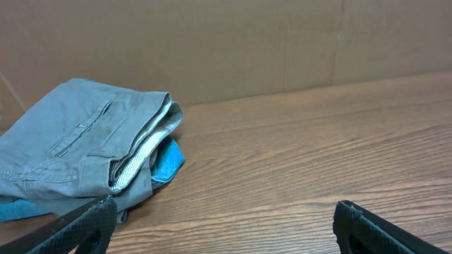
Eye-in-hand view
Along the camera's viewing axis, the cloth seen at (79, 144) is 32.1 cm out.
To be in line with the cloth seen at (79, 144), the fingertips should slide 20.8 cm to the left.
